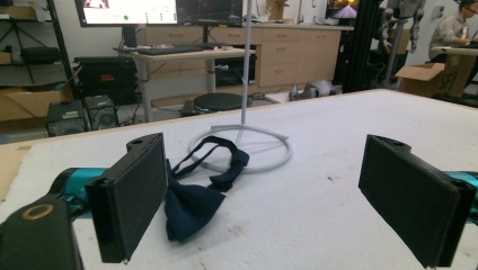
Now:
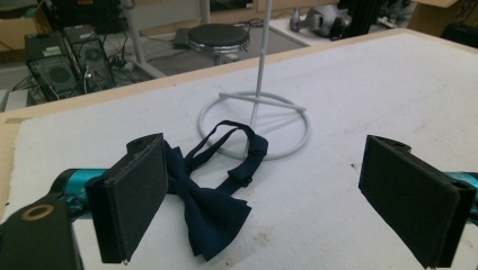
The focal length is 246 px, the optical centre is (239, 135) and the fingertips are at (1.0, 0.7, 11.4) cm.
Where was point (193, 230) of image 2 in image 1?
[171, 218]
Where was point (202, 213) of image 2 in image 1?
[181, 203]
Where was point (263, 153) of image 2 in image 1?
[243, 163]
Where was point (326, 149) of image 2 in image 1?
[305, 166]
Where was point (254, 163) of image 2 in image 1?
[234, 171]
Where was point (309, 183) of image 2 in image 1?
[286, 190]
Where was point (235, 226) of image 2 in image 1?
[209, 212]
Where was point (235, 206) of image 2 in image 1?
[210, 194]
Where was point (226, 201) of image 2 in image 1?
[202, 191]
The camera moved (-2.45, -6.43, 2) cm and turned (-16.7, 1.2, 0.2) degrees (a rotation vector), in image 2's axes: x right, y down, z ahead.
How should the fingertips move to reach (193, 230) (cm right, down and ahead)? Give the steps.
Same point in image 1: (171, 218)
Lens distortion: small
Corrected for the turn = (171, 218) rotated by (16.7, -1.2, -0.2) degrees = (169, 144)
Parallax in y = 144 - 230 = -86 px
Pixels from centre = 144 - 135 = 9 px
Depth = (focal length · move down - pixels from centre · move ahead) / parallax = (246 · (-6.43) - 9 · 2) / (-86) = (-1581.78 - 18) / (-86) = -1599.78 / (-86) = 18.6 cm
Right of the camera = (x - centre x) · depth / focal length = (193 - 239) · 18.6 / 246 = -3.5 cm
Down from the camera = (y - centre y) · depth / focal length = (230 - 135) · 18.6 / 246 = 7.2 cm
Offset = (right, down, depth) - fingertips = (-3.5, 7.2, 18.6) - (1.0, 0.7, 11.4) = (-4.5, 6.5, 7.2) cm
Is that point where the fingertips would close? no
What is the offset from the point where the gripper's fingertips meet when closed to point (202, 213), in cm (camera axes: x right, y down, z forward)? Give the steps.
Same point in image 1: (181, 203)
Lens distortion: small
Corrected for the turn = (181, 203) rotated by (16.7, -1.2, -0.2) degrees = (178, 130)
Parallax in y = 130 - 213 = -83 px
Pixels from centre = 130 - 135 = -5 px
Depth = (focal length · move down - pixels from centre · move ahead) / parallax = (246 · (-6.43) - (-5) · 2) / (-83) = (-1581.78 - (-10)) / (-83) = -1571.78 / (-83) = 18.9 cm
Right of the camera = (x - centre x) · depth / focal length = (202 - 239) · 18.9 / 246 = -2.8 cm
Down from the camera = (y - centre y) · depth / focal length = (213 - 135) · 18.9 / 246 = 6.0 cm
Offset = (right, down, depth) - fingertips = (-2.8, 6.0, 18.9) - (1.0, 0.7, 11.4) = (-3.8, 5.3, 7.5) cm
Is that point where the fingertips would close? no
